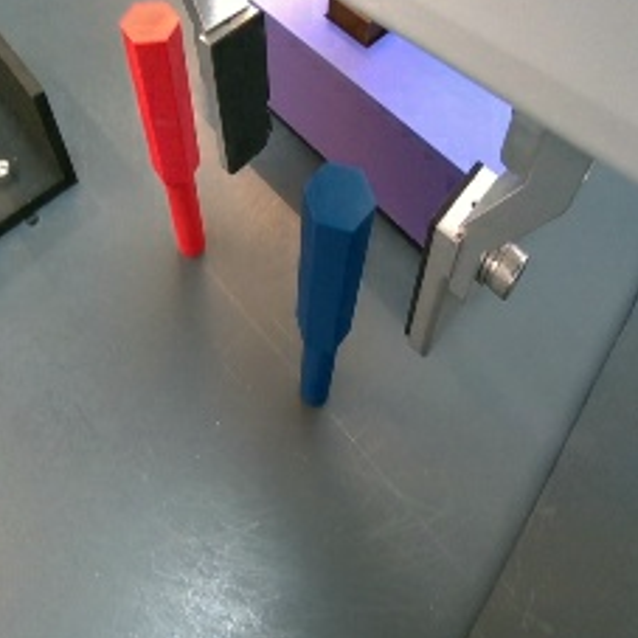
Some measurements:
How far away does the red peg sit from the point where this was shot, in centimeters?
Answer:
16 cm
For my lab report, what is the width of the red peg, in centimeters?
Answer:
2 cm
